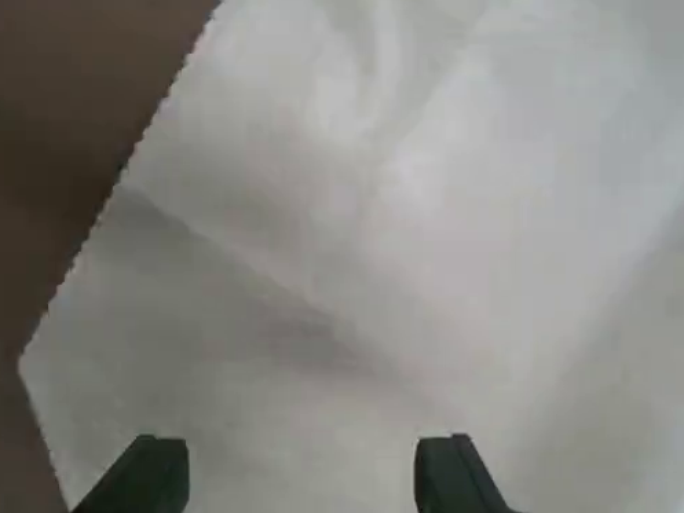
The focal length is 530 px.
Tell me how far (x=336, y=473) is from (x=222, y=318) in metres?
0.096

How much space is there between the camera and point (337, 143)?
21.0 cm

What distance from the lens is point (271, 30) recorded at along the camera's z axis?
197mm

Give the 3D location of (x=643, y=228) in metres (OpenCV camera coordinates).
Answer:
(0.131, -0.012, 0.232)

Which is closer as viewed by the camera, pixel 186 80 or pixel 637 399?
pixel 186 80

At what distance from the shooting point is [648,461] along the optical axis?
0.268 metres

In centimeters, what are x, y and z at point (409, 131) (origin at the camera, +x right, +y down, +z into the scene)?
(2.6, -4.9, 21.2)

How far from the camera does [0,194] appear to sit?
20.1cm

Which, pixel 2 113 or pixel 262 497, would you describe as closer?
pixel 2 113

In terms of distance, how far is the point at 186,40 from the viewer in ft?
0.634

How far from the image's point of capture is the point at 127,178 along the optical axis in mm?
204

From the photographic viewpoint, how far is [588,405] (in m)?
0.255

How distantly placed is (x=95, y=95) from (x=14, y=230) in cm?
6.2

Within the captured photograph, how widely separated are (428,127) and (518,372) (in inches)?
4.73

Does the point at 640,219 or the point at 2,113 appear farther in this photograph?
the point at 640,219

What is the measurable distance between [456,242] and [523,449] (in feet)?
0.374

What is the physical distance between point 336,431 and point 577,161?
158 mm

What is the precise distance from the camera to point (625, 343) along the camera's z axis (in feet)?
0.812

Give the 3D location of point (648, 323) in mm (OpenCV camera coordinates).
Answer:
(143, 32, 246)

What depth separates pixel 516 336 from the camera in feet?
0.789
